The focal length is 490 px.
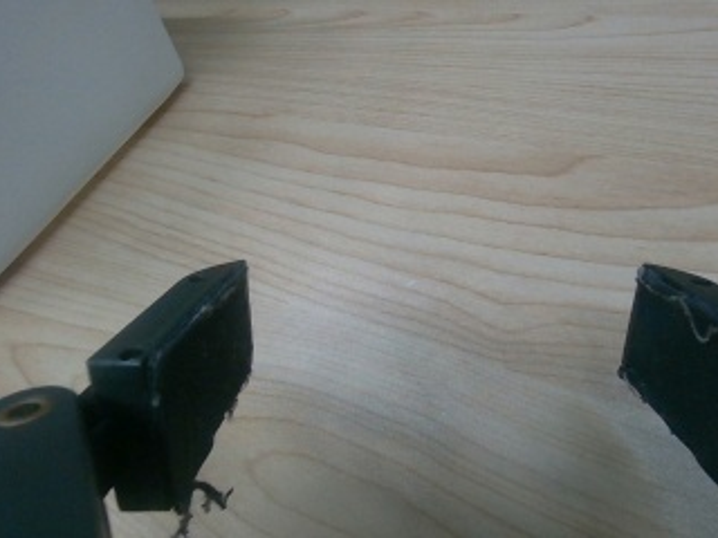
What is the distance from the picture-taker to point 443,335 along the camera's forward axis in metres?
0.132

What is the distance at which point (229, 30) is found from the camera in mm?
286

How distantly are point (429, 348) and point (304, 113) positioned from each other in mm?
130

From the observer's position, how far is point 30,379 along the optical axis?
154 mm

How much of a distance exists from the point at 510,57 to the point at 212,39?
171 millimetres

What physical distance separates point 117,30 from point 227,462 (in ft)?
0.599

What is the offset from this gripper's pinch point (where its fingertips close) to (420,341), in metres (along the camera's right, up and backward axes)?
(0.001, -0.011, -0.021)

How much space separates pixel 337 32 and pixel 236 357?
214 mm

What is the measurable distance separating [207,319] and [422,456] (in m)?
0.062

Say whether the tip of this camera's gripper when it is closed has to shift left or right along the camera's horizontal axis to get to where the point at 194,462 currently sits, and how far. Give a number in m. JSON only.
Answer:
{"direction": "left", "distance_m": 0.042}

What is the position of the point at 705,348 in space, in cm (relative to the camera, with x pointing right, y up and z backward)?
(5.4, -1.2, -7.2)

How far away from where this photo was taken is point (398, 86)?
0.212 metres

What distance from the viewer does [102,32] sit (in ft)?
0.660

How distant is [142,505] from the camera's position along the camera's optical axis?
0.237 ft

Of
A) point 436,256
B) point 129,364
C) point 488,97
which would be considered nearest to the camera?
point 129,364

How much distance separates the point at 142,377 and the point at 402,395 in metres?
0.073

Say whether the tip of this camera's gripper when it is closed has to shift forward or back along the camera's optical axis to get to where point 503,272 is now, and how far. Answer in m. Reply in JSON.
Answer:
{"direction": "forward", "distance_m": 0.029}

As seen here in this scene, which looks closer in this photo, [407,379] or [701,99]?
[407,379]

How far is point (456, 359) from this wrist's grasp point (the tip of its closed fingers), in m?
0.024

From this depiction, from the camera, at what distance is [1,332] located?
0.560 ft

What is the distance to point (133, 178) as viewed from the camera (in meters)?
0.211

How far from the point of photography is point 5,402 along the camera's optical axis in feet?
0.219

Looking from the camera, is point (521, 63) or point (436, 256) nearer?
point (436, 256)

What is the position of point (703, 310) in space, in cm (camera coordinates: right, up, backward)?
(5.4, -0.6, -7.2)

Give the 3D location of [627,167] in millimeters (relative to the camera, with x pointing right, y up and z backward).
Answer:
(88, 34, -154)

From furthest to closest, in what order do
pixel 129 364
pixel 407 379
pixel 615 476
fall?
pixel 407 379
pixel 615 476
pixel 129 364

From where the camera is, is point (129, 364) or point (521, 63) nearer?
point (129, 364)
